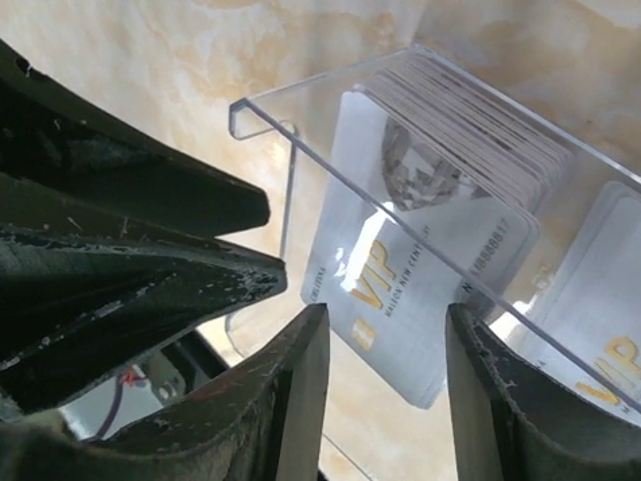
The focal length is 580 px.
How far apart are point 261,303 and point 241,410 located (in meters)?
0.234

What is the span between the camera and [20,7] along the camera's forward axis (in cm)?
36.9

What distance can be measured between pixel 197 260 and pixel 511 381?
3.90 inches

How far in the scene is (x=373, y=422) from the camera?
0.282 meters

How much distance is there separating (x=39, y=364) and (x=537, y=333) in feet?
0.461

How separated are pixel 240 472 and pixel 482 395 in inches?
1.58

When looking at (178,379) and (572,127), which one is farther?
(178,379)

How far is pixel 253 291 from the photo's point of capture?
0.183 m

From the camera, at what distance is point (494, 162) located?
0.130 m

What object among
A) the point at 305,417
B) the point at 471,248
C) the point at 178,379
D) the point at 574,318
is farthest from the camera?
the point at 178,379

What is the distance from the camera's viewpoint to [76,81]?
357 mm

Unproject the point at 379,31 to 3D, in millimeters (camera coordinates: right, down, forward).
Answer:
(18, -62, 172)

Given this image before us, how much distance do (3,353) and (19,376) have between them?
1.1cm

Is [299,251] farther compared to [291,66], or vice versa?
[299,251]

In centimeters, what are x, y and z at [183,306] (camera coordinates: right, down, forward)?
(-3.9, 1.9, 17.8)

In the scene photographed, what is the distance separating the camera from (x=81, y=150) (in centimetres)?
17.2

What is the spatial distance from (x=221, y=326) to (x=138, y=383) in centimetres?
20.6

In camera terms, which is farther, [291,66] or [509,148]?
[291,66]

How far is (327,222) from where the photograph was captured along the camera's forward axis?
0.170m

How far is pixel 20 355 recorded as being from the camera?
0.517 ft

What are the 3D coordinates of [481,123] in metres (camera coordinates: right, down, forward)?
(0.040, -0.029, 0.140)

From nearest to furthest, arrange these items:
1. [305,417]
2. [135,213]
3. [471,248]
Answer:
[305,417] < [471,248] < [135,213]

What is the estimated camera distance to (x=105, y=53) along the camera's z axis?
314 millimetres
